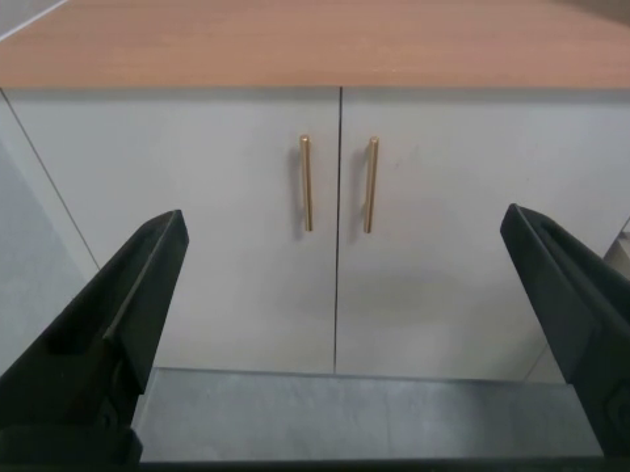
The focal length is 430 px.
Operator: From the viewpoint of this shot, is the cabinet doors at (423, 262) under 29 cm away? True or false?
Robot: false
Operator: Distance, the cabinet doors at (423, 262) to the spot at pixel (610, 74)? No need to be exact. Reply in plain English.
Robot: Somewhere around 32 cm.
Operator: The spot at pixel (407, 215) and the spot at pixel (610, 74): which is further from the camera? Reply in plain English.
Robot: The spot at pixel (407, 215) is farther.
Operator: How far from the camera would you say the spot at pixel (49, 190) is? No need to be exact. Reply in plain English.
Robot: Around 58 cm.
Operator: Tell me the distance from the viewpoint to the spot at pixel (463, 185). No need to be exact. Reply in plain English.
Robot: Roughly 53 cm.
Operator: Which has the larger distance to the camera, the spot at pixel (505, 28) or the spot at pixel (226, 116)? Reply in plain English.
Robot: The spot at pixel (505, 28).
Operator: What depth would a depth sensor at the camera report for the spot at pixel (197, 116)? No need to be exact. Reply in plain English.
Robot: It's about 48 cm away.
